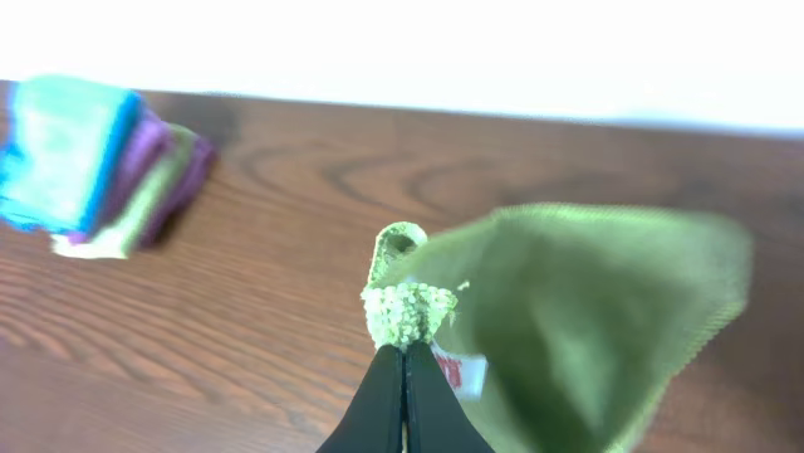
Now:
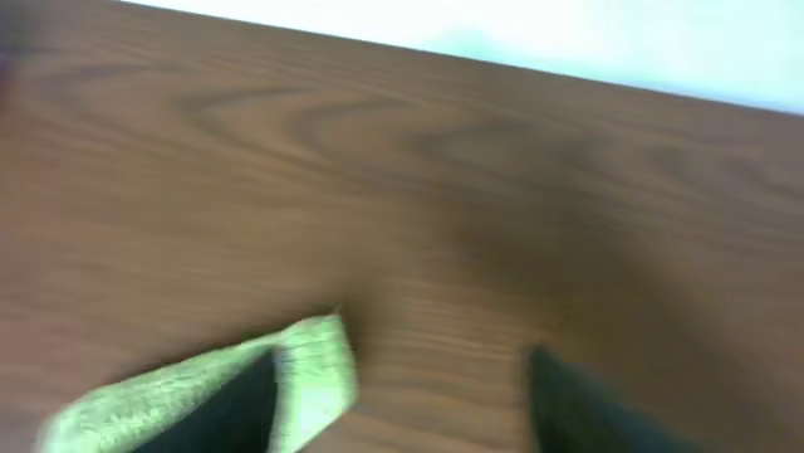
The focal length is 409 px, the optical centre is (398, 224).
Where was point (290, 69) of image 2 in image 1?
[406, 138]
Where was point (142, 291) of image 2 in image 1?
[294, 313]
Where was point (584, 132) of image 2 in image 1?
[685, 178]
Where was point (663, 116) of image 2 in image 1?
[786, 156]
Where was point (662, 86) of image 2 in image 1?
[784, 125]
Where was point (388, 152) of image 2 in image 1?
[486, 204]
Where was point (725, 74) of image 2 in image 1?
out of view
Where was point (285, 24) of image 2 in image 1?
[403, 101]
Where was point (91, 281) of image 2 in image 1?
[261, 304]
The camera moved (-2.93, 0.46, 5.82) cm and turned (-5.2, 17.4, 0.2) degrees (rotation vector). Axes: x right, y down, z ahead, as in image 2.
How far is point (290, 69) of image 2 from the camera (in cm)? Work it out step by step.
In image 1: (406, 138)
Lens distortion: small
Corrected for the turn = (406, 138) rotated by (5.2, -17.4, -0.2) degrees = (277, 94)
Disparity in y = 94 - 69 = 25 px
Pixels from centre = 94 - 224 = -130 px
Depth = (focal length * move down - pixels from centre * move ahead) / disparity = (409 * 0.46 - (-130) * 5.82) / 25 = (188.14 - (-756.6)) / 25 = 944.74 / 25 = 37.8 cm
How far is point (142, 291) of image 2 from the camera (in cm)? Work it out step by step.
In image 1: (294, 313)
Lens distortion: small
Corrected for the turn = (294, 313) rotated by (5.2, -17.4, -0.2) degrees = (149, 285)
Disparity in x = 149 - 142 = 7 px, too small to triangulate
Depth: about 28.5 cm
